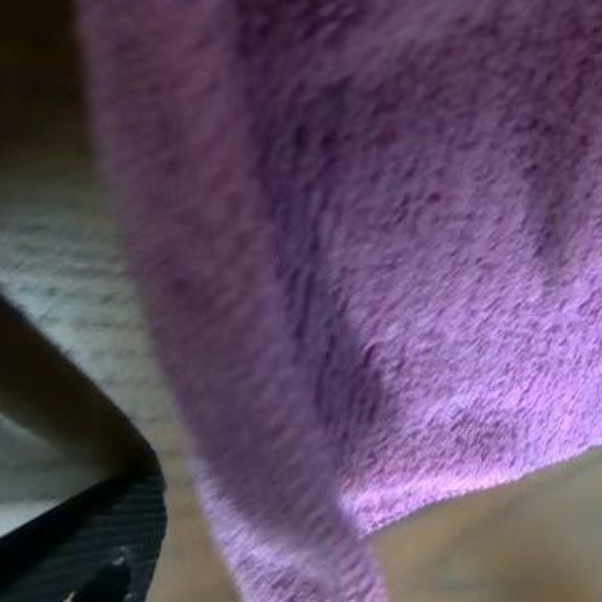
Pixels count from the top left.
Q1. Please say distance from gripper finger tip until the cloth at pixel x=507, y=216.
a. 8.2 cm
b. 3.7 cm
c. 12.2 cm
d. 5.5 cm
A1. d

